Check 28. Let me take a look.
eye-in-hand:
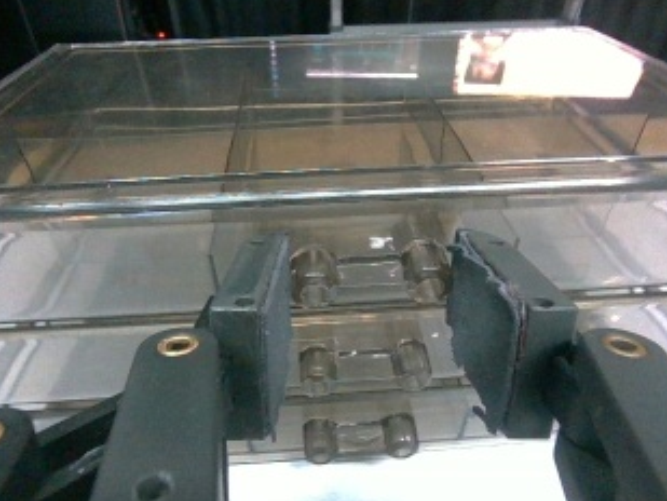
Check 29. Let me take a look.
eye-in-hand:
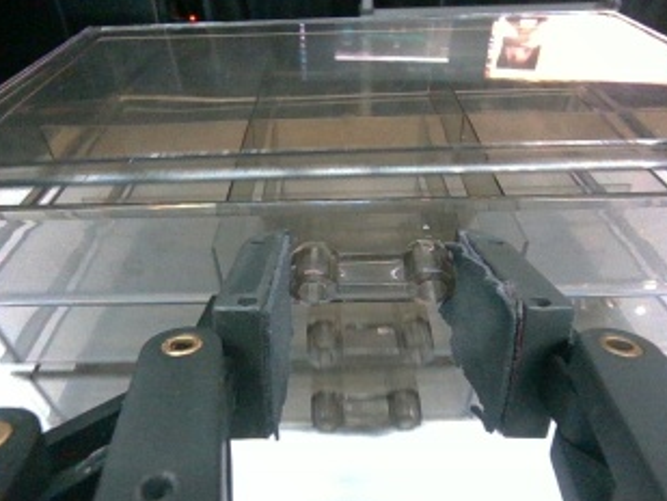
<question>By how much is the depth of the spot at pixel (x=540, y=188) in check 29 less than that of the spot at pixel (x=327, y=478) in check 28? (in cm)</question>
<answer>6.0 cm</answer>
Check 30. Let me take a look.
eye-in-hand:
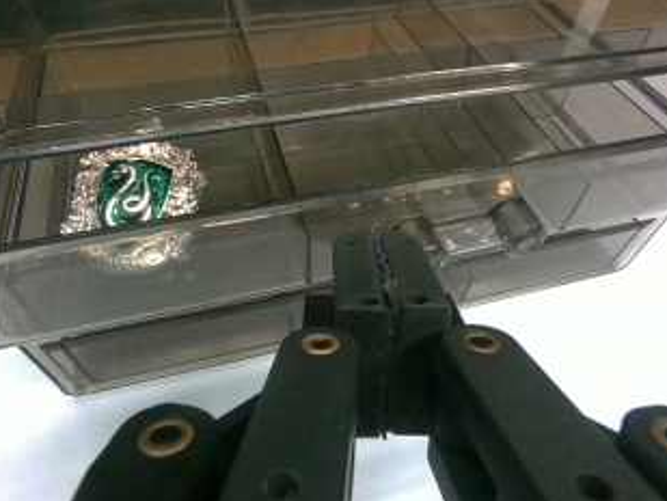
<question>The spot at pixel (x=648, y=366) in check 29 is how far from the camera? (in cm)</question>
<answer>6.5 cm</answer>
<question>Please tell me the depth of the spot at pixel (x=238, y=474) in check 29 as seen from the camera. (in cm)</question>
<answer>15.6 cm</answer>
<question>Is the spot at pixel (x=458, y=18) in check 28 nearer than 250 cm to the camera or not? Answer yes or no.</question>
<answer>yes</answer>
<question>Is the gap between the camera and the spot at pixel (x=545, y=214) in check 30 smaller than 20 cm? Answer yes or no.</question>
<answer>yes</answer>
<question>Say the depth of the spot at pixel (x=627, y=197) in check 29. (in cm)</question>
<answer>9.3 cm</answer>
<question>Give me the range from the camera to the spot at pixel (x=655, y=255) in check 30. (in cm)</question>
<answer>22.1 cm</answer>
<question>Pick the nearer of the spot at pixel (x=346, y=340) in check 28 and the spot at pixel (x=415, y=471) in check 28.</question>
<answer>the spot at pixel (x=346, y=340) in check 28</answer>
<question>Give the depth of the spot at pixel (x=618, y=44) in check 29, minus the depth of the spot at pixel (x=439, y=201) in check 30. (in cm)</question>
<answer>7.1 cm</answer>
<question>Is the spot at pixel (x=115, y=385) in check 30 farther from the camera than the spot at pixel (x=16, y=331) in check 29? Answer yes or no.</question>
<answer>yes</answer>
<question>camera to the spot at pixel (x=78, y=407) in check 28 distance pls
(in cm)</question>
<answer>12.6 cm</answer>
